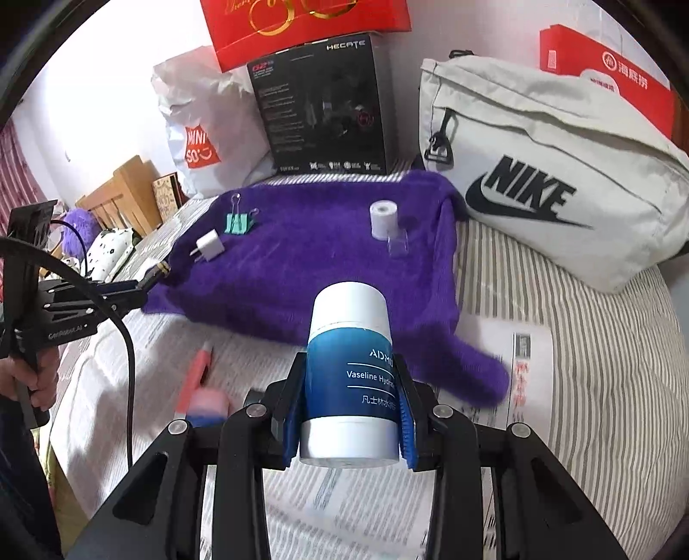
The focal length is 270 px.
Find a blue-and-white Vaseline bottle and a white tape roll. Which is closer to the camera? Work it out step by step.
Blue-and-white Vaseline bottle: pixel (350, 387), depth ≈ 8.5 cm
White tape roll: pixel (383, 210), depth ≈ 26.5 cm
Depths: 8.5 < 26.5
Answer: blue-and-white Vaseline bottle
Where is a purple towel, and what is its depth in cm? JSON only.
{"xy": [309, 240], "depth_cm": 29.9}
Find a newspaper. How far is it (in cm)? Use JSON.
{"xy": [371, 514], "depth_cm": 12.0}
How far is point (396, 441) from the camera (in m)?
0.080
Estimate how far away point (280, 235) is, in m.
0.314
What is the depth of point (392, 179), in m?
0.384
